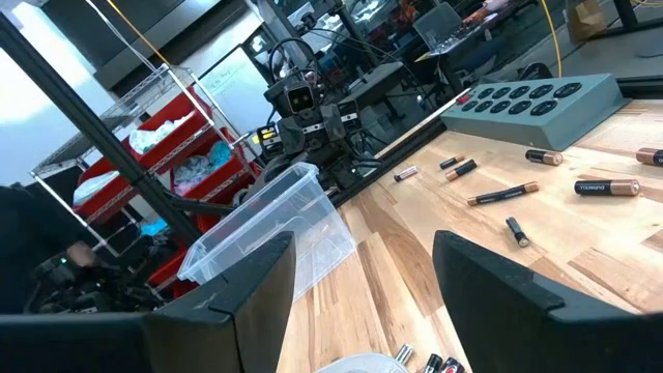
To get my fingers lined up with the grey-blue block, which way and how far do I move sideways (millimeters)? A rough figure will do.
right by 262 mm

How far ahead along the tool axis is the copper-banded battery at [587, 187] from the TCP (millimeters)? A rough figure will do.
about 215 mm

Tell me how much farther the gripper must advance to line up with the grey-blue block. Answer in millimeters. A rough figure will do.
about 362 mm

What left-right shift would put the TCP in line with the copper-banded battery at [587, 187] (millimeters)? A rough figure will do.
right by 238 mm

